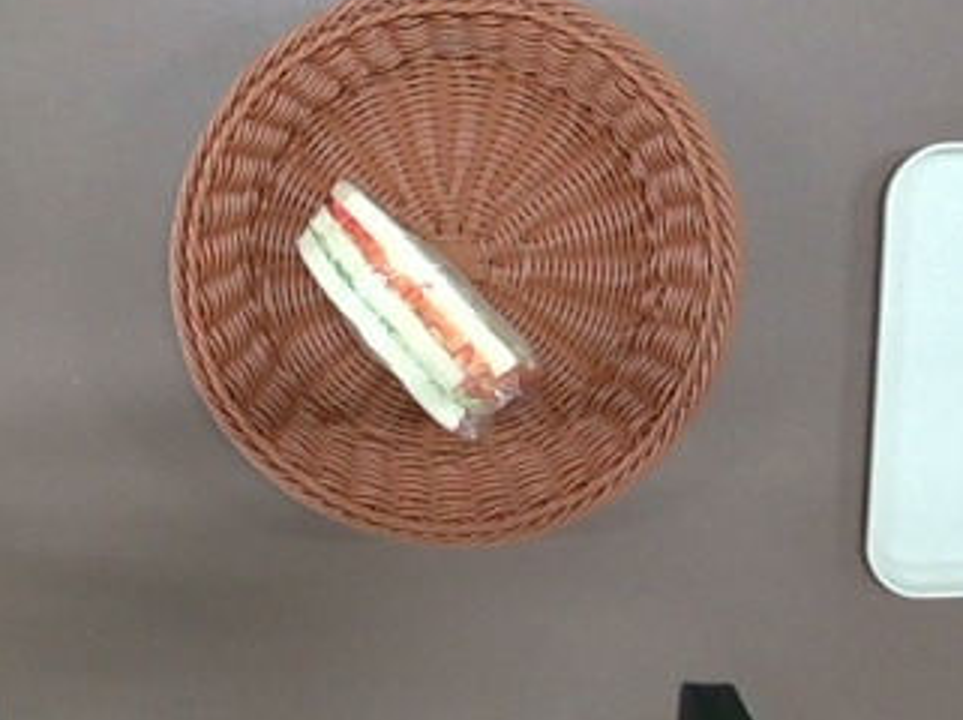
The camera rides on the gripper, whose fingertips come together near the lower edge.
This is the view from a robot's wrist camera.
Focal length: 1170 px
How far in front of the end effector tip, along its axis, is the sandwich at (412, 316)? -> The sandwich at (412, 316) is 0.402 meters ahead.
